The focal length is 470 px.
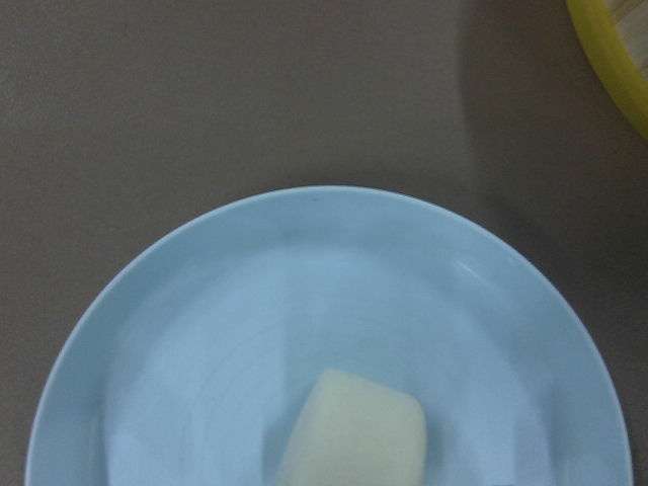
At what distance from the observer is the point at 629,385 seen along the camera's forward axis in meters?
0.169

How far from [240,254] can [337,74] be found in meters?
0.076

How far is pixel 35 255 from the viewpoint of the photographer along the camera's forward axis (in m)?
0.170

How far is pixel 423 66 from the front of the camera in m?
0.176

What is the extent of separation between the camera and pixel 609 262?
17.2 centimetres

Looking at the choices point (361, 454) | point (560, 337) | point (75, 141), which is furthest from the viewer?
point (75, 141)

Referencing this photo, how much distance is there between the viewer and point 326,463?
12.8 centimetres

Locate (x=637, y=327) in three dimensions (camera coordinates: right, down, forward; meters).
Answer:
(0.114, 0.030, 0.170)

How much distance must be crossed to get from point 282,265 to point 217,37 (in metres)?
0.089

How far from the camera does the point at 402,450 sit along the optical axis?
0.131m

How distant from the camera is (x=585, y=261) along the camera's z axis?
17.2cm

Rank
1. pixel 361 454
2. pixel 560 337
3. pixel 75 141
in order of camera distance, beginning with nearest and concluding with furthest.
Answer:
pixel 361 454 < pixel 560 337 < pixel 75 141

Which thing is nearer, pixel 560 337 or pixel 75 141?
pixel 560 337

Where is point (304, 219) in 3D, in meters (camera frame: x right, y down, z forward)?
(-0.007, -0.009, 0.159)

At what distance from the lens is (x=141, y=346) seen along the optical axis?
6.36 inches

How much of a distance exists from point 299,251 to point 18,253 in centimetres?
10.2

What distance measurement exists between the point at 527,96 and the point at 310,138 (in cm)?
8.2

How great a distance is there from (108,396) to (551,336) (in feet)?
0.489

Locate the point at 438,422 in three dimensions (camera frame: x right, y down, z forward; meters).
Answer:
(0.040, 0.062, 0.164)

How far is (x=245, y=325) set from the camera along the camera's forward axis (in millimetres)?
165

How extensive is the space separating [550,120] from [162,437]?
0.180 metres

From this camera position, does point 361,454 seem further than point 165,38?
No

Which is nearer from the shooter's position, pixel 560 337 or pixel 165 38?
pixel 560 337
